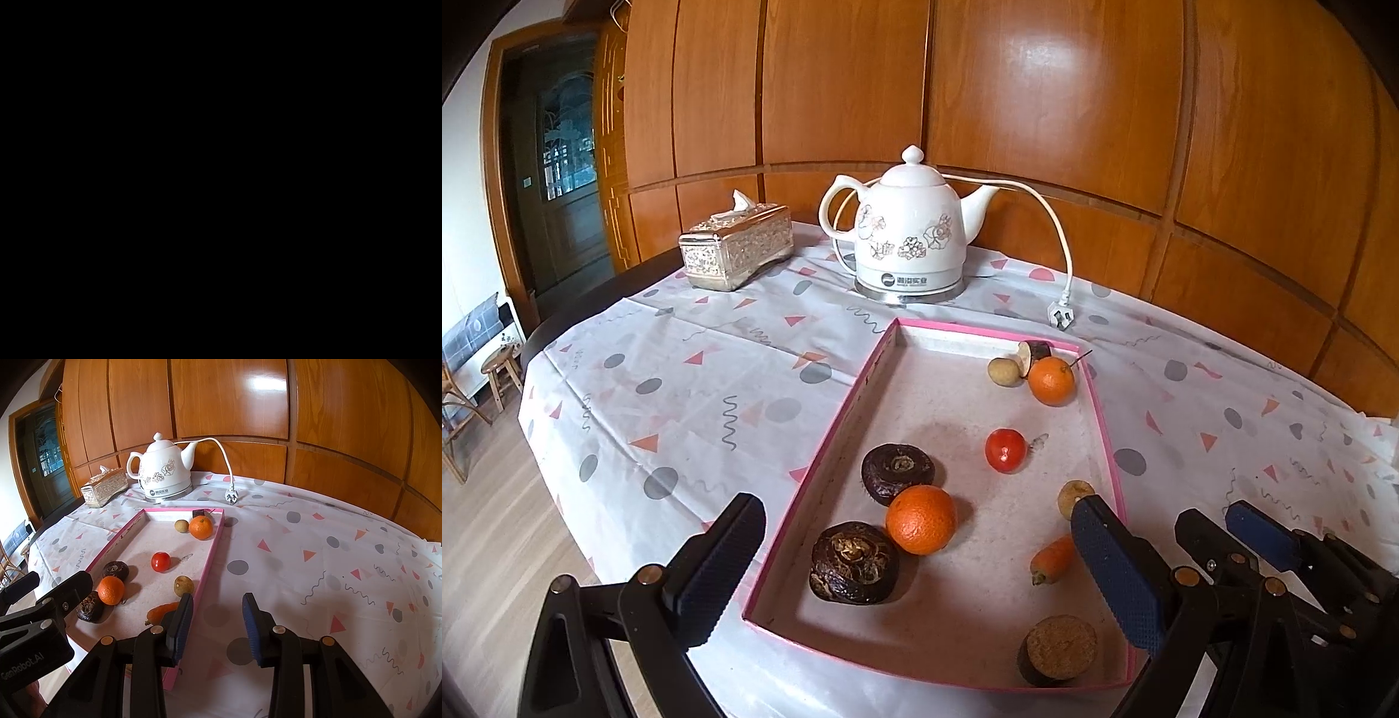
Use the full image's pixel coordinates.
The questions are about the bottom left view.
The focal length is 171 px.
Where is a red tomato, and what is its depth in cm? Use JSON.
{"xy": [160, 561], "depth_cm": 22.8}
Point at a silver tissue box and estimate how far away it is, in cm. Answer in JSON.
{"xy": [105, 487], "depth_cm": 48.0}
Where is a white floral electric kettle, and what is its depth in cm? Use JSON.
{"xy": [166, 472], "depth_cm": 38.8}
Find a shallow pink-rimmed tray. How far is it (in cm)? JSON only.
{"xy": [210, 558], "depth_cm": 22.7}
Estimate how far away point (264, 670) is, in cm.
13.4
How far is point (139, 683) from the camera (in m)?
0.042
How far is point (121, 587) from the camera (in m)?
0.189
